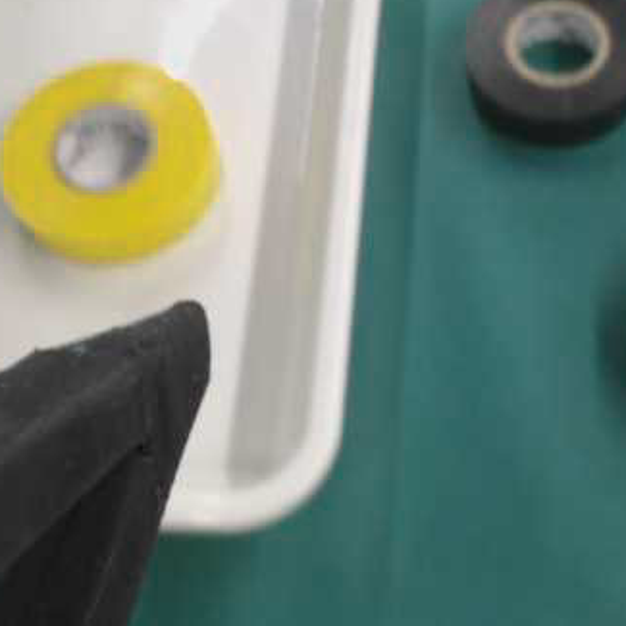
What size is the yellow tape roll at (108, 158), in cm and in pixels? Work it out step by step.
True size ≈ 7.3 cm
Edges: (12, 211), (205, 115)
Size in the image = sqrt((205 - 12)^2 + (211 - 115)^2) = 216 px
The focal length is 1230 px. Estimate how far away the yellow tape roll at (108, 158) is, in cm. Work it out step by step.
Depth = focal length * true size / size in the image = 1230 * 7.3 / 216 = 41.6 cm
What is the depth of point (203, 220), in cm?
43.7
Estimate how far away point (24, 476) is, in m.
0.11
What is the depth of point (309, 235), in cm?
42.1
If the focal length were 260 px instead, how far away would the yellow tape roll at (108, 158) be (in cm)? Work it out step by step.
Depth = focal length * true size / size in the image = 260 * 7.3 / 216 = 8.8 cm
